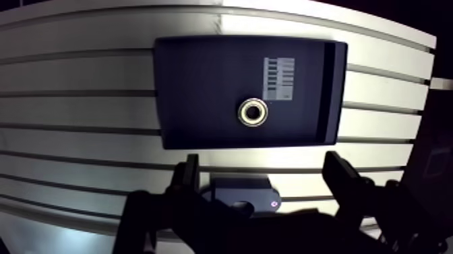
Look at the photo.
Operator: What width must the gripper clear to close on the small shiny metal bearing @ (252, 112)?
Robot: Roughly 3.4 cm
